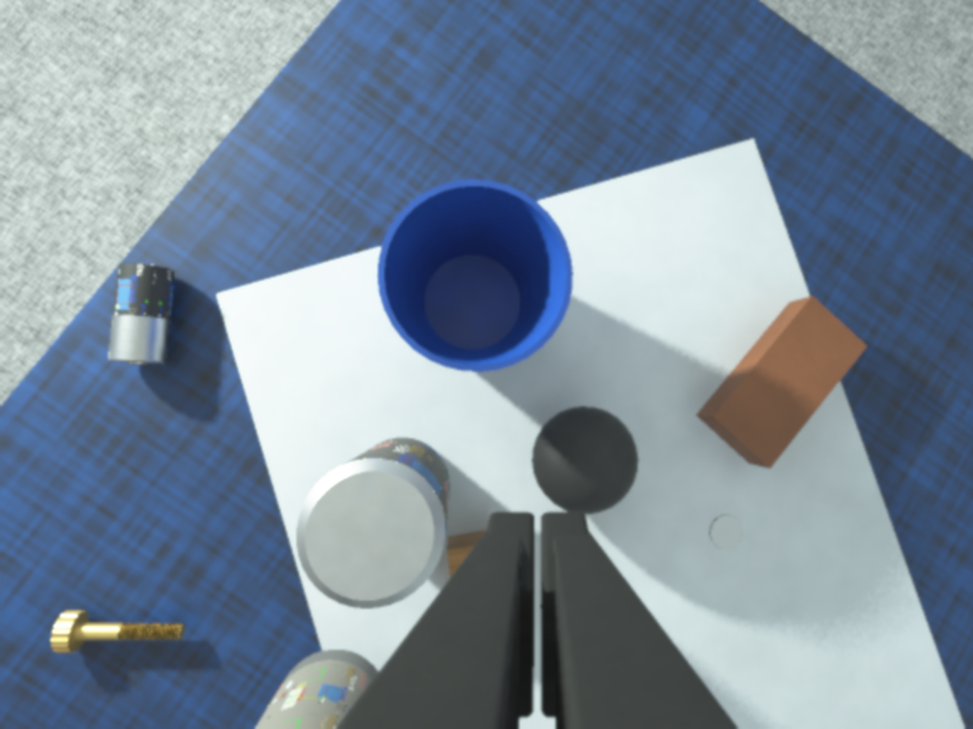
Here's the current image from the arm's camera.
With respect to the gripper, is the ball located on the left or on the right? right
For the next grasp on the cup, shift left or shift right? left
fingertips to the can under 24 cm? yes
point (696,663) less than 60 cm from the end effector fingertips yes
